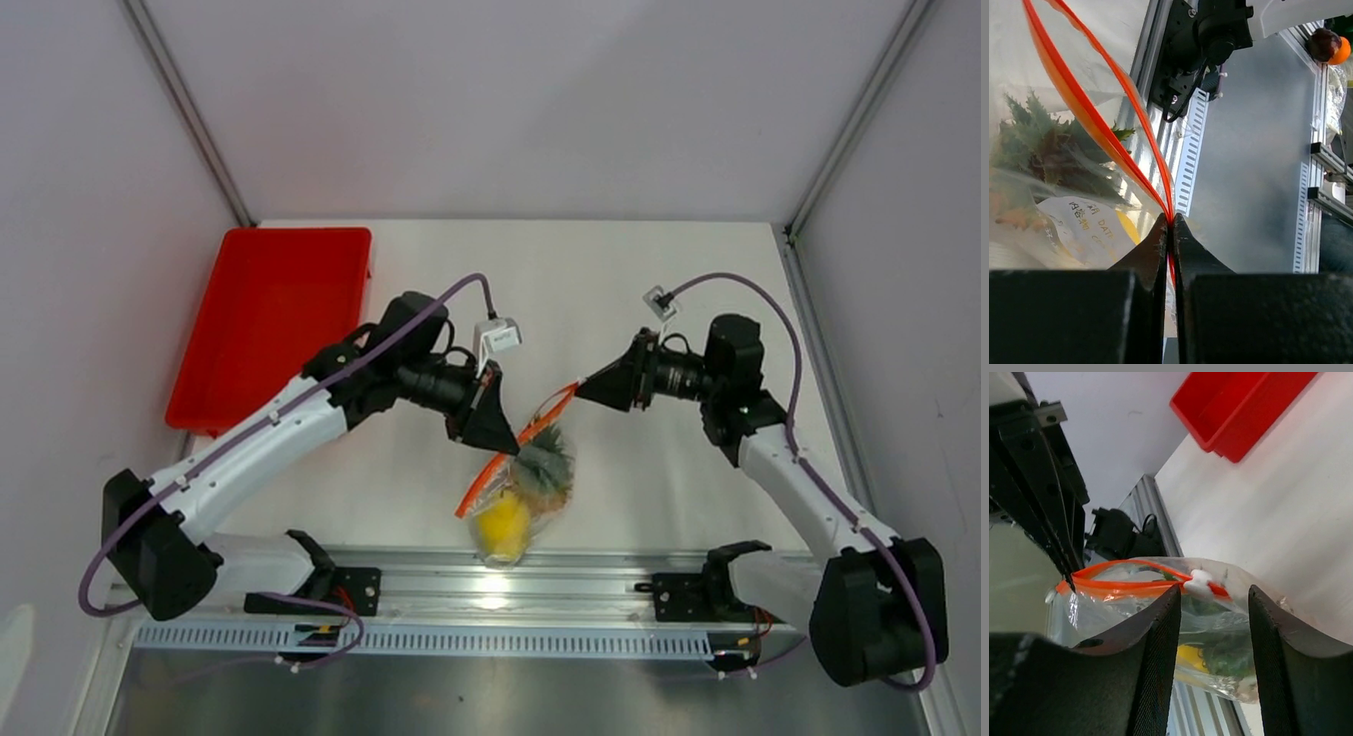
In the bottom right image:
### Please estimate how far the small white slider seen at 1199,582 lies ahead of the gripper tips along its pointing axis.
approx. 0.006 m

